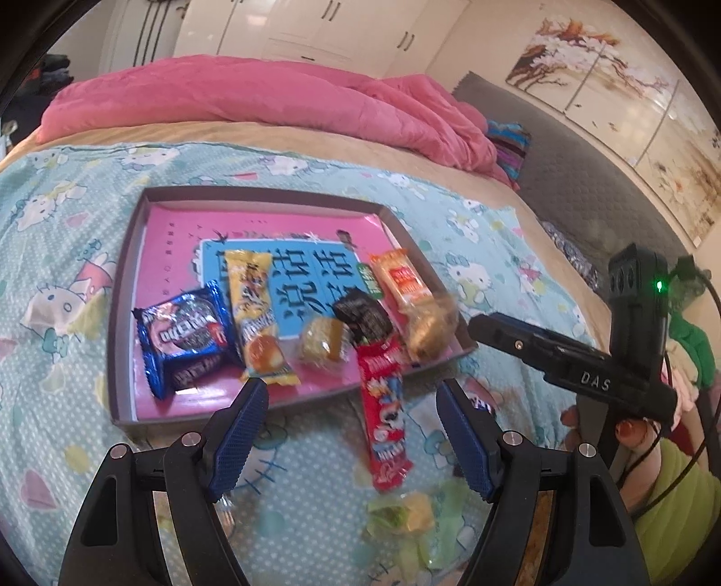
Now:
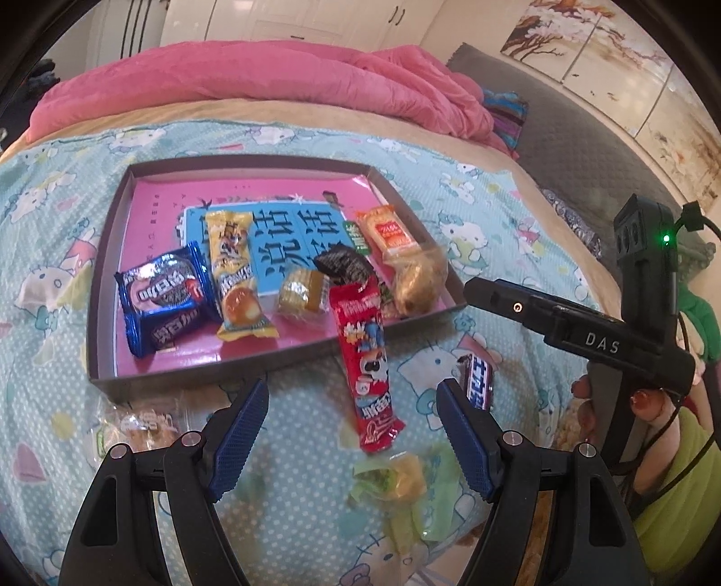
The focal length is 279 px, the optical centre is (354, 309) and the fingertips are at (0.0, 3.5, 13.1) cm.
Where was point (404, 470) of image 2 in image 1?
[415, 507]
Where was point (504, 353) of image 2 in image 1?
[505, 394]
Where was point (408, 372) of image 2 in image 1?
[418, 415]
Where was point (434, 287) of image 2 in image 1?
[445, 336]
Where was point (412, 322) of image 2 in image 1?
[424, 370]
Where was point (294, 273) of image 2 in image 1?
[315, 321]
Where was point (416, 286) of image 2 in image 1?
[429, 335]
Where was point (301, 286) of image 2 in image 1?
[323, 335]
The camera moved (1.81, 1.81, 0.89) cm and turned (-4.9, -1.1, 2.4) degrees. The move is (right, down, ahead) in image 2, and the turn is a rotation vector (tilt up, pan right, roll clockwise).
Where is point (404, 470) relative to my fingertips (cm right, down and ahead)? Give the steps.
In image 1: (415, 507)
Lens distortion: too large to triangulate
Depth by eye: about 14.9 cm
Right of the camera: about 3.1 cm
Down from the camera: about 9.9 cm
Offset = (right, down, depth) - fingertips = (3.1, 9.9, 14.9) - (0.0, 3.5, 13.1) = (3.1, 6.4, 1.8) cm
Between the fingers? no
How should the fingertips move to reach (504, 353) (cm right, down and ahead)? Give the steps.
In image 1: (505, 394)
Lens distortion: too large to triangulate
Depth by eye: about 26.5 cm
Right of the camera: about 16.0 cm
Down from the camera: about 4.8 cm
Offset = (right, down, depth) - fingertips = (16.0, 4.8, 26.5) - (0.0, 3.5, 13.1) = (16.0, 1.3, 13.4) cm
Between the fingers? no
